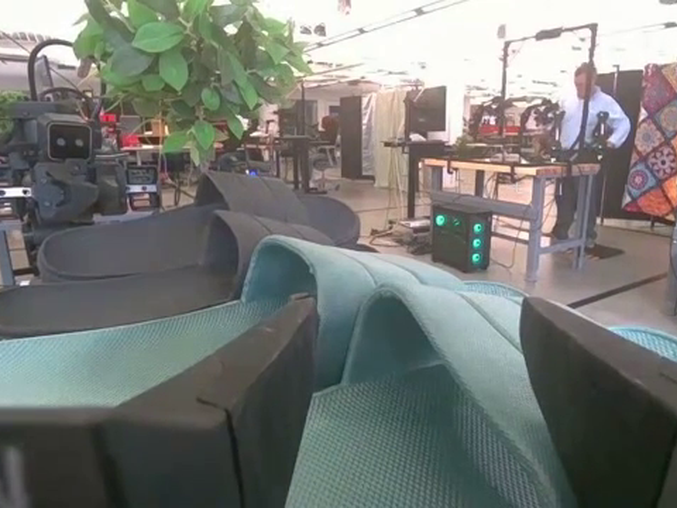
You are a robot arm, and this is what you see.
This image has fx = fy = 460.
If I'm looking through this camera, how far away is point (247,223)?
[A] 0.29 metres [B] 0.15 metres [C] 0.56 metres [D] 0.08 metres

[A] 0.29 metres

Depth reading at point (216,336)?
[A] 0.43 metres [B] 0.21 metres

[B] 0.21 metres

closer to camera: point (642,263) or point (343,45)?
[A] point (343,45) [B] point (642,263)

[B] point (642,263)

